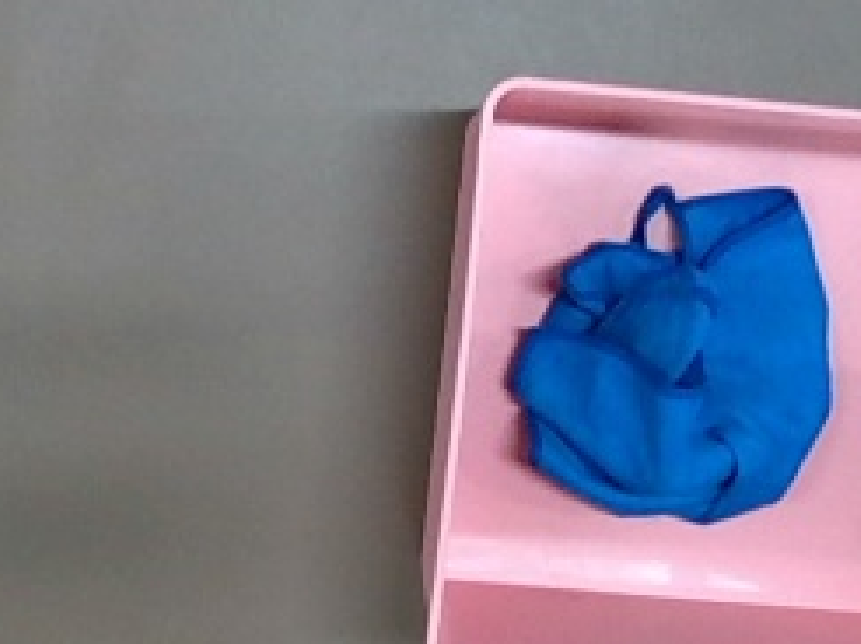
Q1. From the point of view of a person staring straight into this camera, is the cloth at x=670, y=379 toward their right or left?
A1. left

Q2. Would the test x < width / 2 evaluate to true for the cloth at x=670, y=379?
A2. no

